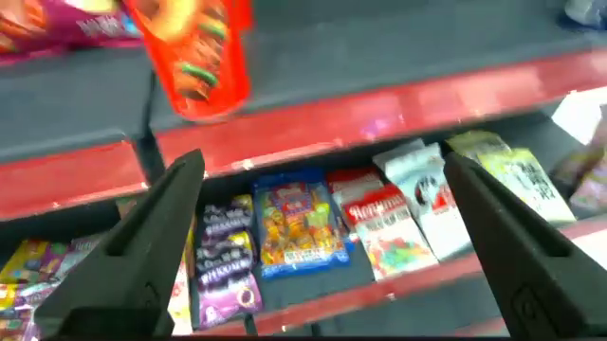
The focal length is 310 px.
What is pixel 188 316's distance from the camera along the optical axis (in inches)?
20.95

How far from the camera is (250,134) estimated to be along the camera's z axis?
234mm

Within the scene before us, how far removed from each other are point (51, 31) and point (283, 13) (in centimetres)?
24.8

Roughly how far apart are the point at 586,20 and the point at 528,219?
0.328 metres

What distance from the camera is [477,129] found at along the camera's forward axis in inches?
31.75

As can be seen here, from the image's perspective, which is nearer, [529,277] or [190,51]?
[529,277]

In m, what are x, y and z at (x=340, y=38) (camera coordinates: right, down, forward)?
(0.036, -0.140, 0.307)

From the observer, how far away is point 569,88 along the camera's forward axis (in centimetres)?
27.5

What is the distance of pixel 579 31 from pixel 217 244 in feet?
1.987

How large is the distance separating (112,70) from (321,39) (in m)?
0.213

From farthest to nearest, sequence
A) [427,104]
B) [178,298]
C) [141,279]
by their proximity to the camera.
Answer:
[178,298]
[427,104]
[141,279]

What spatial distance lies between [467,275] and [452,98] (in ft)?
1.568

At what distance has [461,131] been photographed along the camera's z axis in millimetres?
802

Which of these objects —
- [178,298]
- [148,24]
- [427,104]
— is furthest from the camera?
[178,298]

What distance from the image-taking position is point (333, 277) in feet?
1.862

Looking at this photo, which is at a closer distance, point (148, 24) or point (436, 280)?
point (148, 24)

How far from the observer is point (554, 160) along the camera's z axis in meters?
0.719

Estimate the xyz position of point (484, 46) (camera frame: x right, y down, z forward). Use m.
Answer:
(0.158, -0.116, 0.270)

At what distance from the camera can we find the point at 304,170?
0.702 meters

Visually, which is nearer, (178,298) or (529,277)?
(529,277)

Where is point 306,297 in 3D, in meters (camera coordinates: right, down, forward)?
(0.004, 0.214, 0.549)

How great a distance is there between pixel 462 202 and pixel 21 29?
43.5cm

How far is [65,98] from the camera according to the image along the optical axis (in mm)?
273
